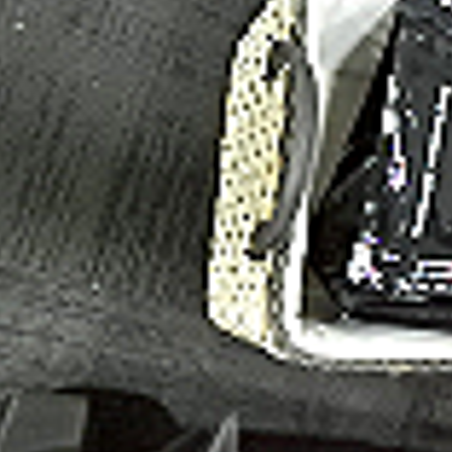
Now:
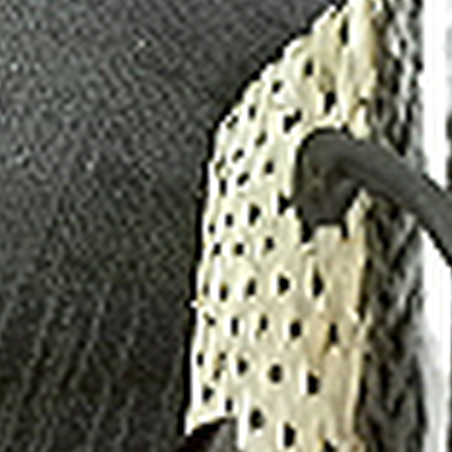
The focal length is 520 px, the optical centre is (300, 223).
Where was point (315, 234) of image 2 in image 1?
[273, 85]
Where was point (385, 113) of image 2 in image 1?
[297, 31]
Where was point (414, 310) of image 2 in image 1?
[298, 102]
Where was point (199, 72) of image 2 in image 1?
[229, 13]
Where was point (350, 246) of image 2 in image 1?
[282, 85]
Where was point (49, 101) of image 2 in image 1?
[147, 28]
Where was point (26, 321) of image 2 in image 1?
[137, 143]
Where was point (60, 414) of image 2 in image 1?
[154, 191]
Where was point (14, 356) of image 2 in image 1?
[131, 159]
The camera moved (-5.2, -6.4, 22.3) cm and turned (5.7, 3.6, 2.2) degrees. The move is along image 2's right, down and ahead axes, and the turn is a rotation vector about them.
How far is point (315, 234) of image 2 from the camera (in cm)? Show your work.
Match in image 1: (273, 85)
Lens distortion: small
Corrected for the turn = (273, 85) rotated by (-5.7, -3.6, -2.2) degrees = (237, 140)
Parallax in y = 140 − 234 = -94 px
Pixels from centre = 140 − 223 = -83 px
Depth = (focal length × move down − pixels from centre × move ahead) ÷ parallax = (520 × (-6.4) − (-83) × 22.3) ÷ (-94) = (-3328 − (-1850.9)) ÷ (-94) = -1477.1 ÷ (-94) = 15.7 cm
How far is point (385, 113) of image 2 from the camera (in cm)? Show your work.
Match in image 1: (297, 31)
Lens distortion: small
Corrected for the turn = (297, 31) rotated by (-5.7, -3.6, -2.2) degrees = (259, 88)
Parallax in x = 259 − 385 = -126 px
Pixels from centre = 259 − 300 = -41 px
Depth = (focal length × move right − pixels from centre × move ahead) ÷ parallax = (520 × (-5.2) − (-41) × 22.3) ÷ (-126) = (-2704 − (-914.3)) ÷ (-126) = -1789.7 ÷ (-126) = 14.2 cm
